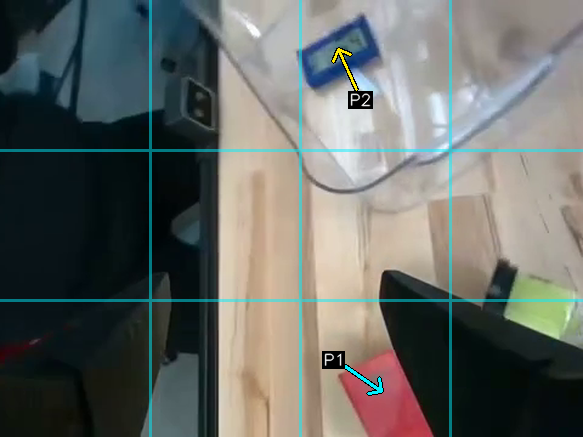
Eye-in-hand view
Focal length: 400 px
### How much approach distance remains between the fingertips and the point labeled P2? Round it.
10 inches

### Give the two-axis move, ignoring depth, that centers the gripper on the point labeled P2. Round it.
right 3 inches, up 3 inches

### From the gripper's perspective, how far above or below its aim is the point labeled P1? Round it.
down 5 inches

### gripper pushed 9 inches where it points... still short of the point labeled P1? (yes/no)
no

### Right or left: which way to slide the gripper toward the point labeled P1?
right

